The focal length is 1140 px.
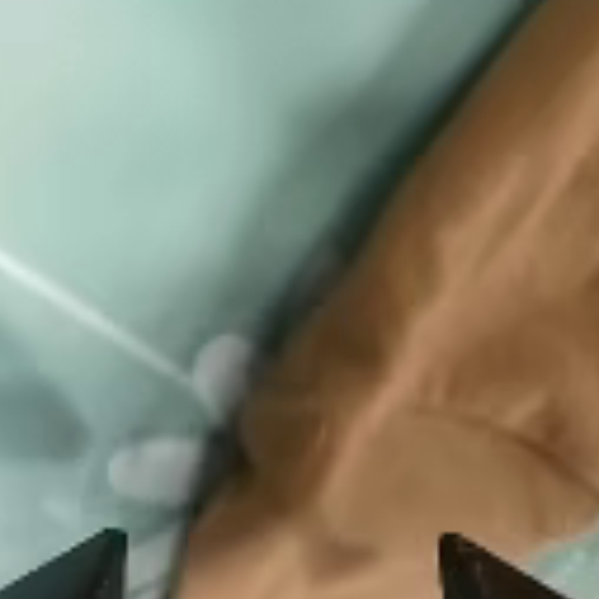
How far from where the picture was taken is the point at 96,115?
143 millimetres

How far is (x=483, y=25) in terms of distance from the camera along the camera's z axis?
7.18 inches

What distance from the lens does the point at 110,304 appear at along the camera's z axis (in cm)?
16.2

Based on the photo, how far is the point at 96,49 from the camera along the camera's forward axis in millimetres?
138

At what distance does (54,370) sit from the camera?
162mm

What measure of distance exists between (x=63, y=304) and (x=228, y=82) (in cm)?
3.7

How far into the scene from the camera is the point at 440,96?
185mm

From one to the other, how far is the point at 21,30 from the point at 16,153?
1.5 cm

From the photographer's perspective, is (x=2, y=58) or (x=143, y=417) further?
(x=143, y=417)

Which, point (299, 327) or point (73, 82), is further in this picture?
point (299, 327)

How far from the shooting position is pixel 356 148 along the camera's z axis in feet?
0.586

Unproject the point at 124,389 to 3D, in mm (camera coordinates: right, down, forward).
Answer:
(-27, 14, 174)

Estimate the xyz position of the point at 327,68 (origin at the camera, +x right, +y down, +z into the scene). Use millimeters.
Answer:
(4, -33, 164)

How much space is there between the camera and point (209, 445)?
19.7cm

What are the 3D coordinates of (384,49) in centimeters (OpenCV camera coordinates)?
(1.2, -3.7, 17.0)

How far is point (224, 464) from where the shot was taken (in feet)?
0.667

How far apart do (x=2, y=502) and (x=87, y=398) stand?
0.067ft

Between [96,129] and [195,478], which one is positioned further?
[195,478]

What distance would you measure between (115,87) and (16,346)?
3.8 cm

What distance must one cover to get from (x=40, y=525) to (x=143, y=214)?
2.21 inches
